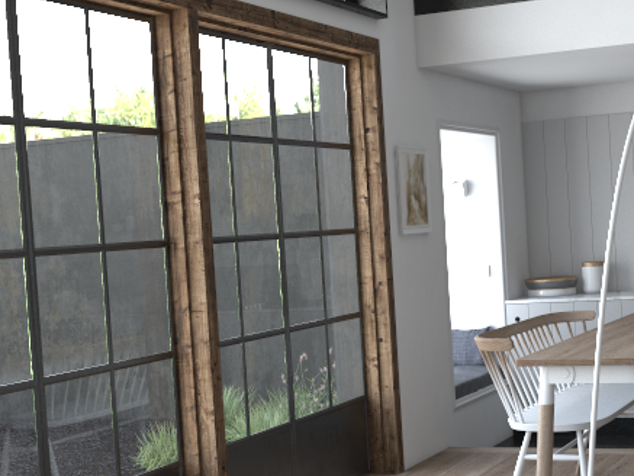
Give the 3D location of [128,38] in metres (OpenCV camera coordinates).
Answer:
(-0.71, -0.75, 4.90)

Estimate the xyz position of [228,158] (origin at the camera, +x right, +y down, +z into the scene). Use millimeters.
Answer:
(-377, -335, 5512)

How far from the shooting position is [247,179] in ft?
18.5

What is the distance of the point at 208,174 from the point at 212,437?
103cm

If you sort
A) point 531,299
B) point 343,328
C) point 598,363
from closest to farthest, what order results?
point 598,363 < point 343,328 < point 531,299

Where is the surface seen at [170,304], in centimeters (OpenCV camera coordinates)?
(-57, 26, 504)

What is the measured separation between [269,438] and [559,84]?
3840 mm

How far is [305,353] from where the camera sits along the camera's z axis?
6.05 m

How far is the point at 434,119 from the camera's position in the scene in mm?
7330

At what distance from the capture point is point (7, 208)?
4.23 metres

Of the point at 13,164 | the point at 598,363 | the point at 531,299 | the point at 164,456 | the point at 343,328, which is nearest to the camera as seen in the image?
the point at 13,164

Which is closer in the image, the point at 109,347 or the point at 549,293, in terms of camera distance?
the point at 109,347

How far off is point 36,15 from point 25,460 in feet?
4.89

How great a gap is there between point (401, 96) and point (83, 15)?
258 centimetres

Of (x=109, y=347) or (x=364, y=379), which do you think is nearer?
(x=109, y=347)

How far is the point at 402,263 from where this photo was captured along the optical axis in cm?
680

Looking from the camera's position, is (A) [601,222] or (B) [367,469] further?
(A) [601,222]

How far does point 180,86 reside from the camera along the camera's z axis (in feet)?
16.5

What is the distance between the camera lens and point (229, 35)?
5569 millimetres

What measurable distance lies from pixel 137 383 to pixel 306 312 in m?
1.43

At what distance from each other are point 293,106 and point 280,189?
1.43 feet

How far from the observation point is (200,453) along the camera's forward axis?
198 inches

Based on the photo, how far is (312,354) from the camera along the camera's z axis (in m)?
6.12
